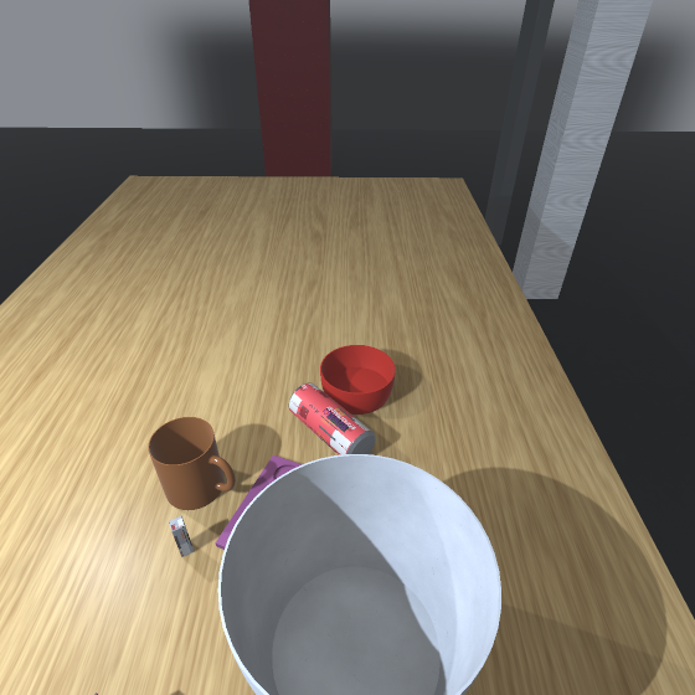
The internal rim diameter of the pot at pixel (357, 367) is 111 mm.
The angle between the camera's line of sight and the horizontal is 38°.
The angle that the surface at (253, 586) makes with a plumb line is 9°.
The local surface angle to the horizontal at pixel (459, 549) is 84°.
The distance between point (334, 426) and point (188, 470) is 193 mm.
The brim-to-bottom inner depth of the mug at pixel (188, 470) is 85 mm.
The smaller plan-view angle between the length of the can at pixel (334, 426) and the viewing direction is 42°.
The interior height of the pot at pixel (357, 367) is 42 mm.
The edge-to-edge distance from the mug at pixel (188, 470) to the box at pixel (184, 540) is 43 mm.
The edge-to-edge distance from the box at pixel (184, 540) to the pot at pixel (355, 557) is 113 mm.
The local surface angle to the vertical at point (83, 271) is 90°.
